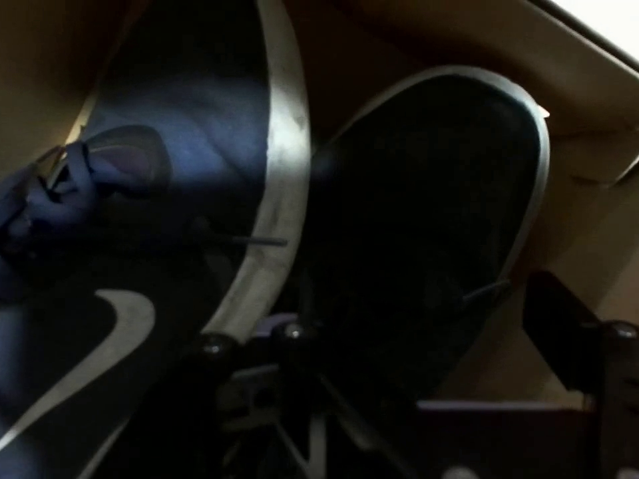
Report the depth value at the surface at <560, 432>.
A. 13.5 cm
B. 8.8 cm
B. 8.8 cm
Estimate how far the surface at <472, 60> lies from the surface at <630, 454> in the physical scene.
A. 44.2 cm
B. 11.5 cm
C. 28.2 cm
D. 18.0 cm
D. 18.0 cm
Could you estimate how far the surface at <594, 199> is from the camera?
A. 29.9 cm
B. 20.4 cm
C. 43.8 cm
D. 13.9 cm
B. 20.4 cm
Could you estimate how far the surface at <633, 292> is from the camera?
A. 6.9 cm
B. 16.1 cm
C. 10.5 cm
B. 16.1 cm
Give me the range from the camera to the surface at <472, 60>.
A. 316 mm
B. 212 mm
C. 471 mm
B. 212 mm
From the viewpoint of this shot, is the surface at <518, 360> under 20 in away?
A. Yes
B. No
A. Yes
